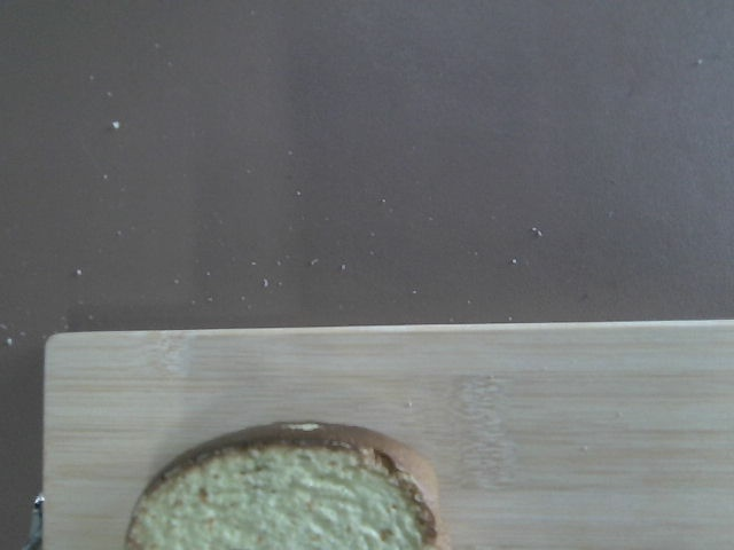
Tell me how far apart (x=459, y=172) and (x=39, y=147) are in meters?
0.176

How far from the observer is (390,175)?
20.8 centimetres

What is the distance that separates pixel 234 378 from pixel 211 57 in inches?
5.15

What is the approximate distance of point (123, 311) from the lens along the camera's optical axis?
21.5cm

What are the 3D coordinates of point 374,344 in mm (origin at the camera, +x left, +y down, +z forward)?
(-2, 25, 188)

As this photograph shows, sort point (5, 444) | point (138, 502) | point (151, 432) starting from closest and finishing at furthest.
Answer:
point (138, 502), point (151, 432), point (5, 444)

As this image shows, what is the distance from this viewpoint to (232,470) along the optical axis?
17.0cm

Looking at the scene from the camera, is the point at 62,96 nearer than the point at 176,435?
No

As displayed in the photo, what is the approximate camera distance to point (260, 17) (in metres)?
0.217

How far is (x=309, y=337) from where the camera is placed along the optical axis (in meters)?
0.190

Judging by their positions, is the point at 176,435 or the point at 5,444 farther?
the point at 5,444

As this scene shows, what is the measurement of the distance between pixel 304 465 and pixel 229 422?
0.039m

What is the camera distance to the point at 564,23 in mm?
204

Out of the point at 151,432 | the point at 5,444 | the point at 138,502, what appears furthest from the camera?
the point at 5,444

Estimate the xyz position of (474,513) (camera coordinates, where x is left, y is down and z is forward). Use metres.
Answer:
(-0.036, 0.082, 0.181)

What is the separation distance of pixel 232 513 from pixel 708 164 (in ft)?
0.681

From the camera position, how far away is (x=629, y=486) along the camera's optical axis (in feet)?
0.580

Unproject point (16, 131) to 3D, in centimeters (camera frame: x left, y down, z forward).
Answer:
(15.0, -6.1, 22.5)

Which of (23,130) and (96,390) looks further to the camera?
(23,130)

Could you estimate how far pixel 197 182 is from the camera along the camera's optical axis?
216mm

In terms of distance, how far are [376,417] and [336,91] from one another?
12.7 cm

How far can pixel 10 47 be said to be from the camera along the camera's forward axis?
0.228 metres

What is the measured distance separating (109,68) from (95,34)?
16mm
